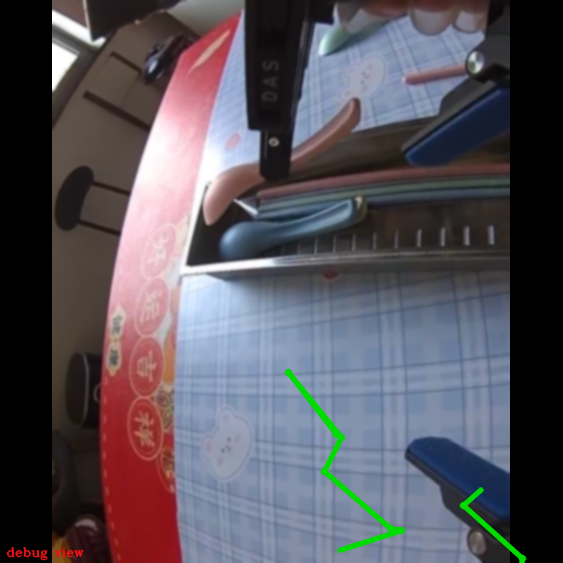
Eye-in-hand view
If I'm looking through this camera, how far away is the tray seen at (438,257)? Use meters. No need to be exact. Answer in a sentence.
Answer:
It's about 0.15 metres away.
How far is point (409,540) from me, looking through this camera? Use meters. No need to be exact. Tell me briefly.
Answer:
Somewhere near 0.15 metres.
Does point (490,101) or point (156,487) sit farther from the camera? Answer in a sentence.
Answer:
It's point (156,487).
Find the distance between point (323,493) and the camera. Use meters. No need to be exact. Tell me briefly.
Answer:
Maybe 0.19 metres.
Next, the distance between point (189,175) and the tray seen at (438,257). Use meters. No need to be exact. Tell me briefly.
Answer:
Close to 0.36 metres.
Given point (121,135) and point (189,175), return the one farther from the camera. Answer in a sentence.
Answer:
Point (121,135) is the farther one.
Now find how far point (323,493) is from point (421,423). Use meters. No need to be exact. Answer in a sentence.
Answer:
That's roughly 0.08 metres.
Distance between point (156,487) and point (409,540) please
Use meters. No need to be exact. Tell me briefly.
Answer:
Estimated: 0.28 metres.
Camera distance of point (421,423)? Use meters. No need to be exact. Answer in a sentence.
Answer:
I'd say 0.17 metres.
